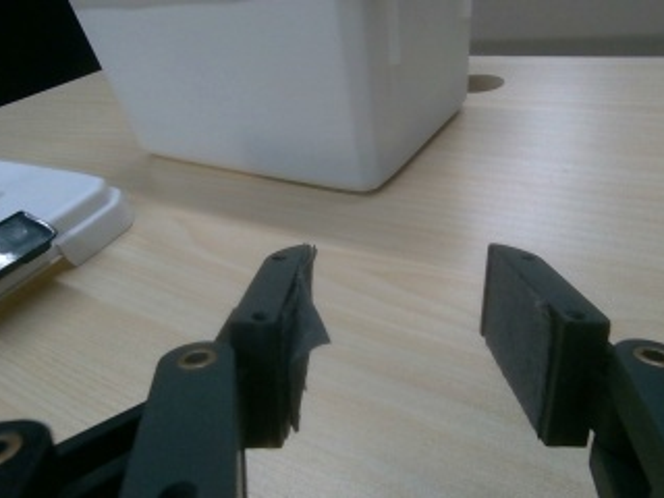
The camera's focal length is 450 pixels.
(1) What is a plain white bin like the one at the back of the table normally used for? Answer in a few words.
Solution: Storing or carrying things
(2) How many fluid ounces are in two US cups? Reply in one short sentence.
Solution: Two US cups hold 16 fluid ounces.
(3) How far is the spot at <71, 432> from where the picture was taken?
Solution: 0.169 meters
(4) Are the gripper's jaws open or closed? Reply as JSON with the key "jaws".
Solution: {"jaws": "open"}
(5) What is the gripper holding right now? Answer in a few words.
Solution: Nothing, it's empty.
